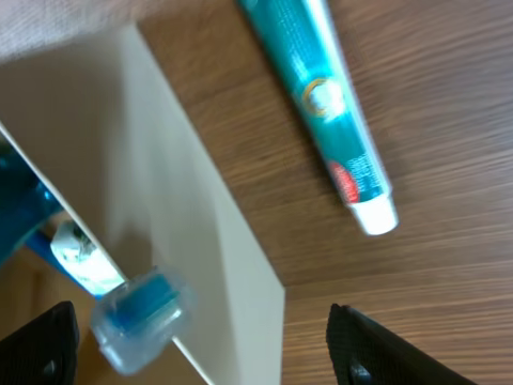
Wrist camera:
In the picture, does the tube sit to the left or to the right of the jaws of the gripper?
right
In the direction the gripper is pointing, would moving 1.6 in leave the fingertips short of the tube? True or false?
true
